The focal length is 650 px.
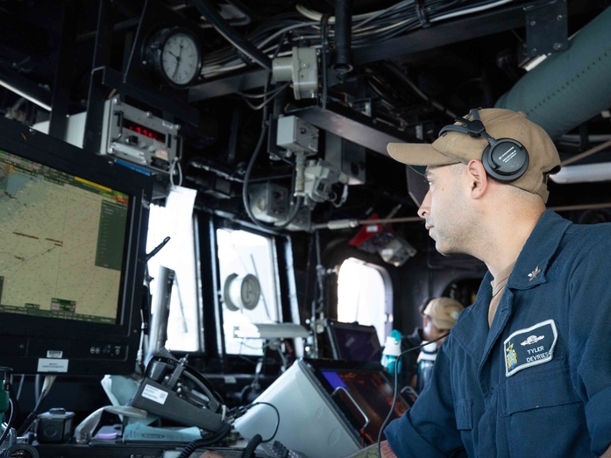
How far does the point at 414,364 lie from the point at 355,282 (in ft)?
5.80

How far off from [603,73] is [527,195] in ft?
3.57

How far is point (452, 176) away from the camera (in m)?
1.42

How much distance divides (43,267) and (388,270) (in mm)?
4904

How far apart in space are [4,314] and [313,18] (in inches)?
72.8

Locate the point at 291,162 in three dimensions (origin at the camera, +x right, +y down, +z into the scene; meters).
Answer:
(-0.08, -0.36, 3.48)

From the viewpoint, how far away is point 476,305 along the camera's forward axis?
1428 millimetres

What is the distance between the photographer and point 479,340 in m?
1.31

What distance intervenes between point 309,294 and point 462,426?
12.5ft

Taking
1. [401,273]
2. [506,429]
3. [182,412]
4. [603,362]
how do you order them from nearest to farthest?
[603,362] < [506,429] < [182,412] < [401,273]

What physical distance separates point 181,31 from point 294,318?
9.31 ft

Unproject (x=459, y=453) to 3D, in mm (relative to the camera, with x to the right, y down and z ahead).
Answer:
(354, 515, 1493)

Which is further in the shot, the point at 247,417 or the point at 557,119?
the point at 557,119

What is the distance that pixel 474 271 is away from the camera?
5.86 m

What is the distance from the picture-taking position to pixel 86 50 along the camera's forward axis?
301 centimetres

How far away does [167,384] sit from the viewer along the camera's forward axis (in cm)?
179

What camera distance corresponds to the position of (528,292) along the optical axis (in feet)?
3.93

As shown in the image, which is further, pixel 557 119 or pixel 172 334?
pixel 172 334

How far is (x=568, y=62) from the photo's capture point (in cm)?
233

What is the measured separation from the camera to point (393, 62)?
133 inches

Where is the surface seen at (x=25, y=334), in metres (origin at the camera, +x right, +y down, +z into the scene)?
(-0.61, 0.23, 1.41)

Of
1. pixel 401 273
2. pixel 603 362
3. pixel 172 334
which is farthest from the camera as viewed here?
pixel 401 273

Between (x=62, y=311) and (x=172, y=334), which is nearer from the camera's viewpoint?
(x=62, y=311)
